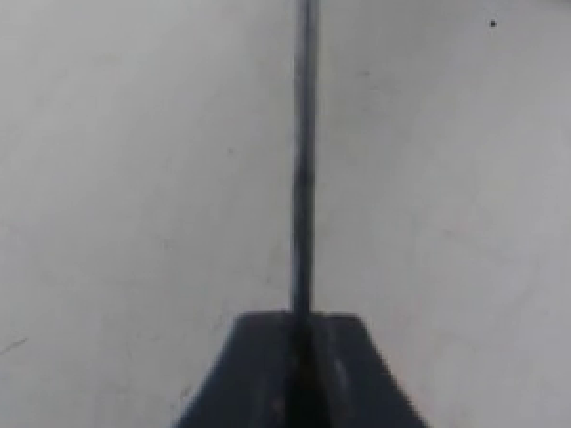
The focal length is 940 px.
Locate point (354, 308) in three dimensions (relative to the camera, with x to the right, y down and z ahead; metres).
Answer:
(0.019, 0.026, 0.264)

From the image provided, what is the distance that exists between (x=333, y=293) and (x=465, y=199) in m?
0.047

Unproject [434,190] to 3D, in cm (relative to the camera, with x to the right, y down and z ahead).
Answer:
(4.3, -0.7, 27.0)

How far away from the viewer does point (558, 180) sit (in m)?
0.277

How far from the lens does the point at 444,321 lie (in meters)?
0.268

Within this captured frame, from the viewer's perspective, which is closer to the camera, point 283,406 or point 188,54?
point 283,406

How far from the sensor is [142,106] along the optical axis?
25.8 centimetres

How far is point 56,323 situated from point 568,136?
0.510ft

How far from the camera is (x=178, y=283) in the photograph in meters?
0.256

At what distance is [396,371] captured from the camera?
0.265 meters

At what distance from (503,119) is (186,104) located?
0.306 ft

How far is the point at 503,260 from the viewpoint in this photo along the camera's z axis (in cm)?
27.3

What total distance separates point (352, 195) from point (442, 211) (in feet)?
0.088

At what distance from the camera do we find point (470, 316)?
0.885 ft

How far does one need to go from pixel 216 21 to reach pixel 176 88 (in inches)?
0.89

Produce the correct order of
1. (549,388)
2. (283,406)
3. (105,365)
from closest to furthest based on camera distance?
(283,406)
(105,365)
(549,388)

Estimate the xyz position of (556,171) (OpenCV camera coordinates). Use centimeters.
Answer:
(8.0, -1.3, 27.7)

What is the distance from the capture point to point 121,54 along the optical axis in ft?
0.845

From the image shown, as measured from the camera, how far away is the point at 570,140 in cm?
27.9

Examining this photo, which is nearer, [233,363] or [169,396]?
[233,363]

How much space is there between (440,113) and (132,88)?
0.089 meters

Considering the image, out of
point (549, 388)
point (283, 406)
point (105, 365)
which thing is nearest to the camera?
point (283, 406)

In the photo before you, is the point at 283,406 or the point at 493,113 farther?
the point at 493,113
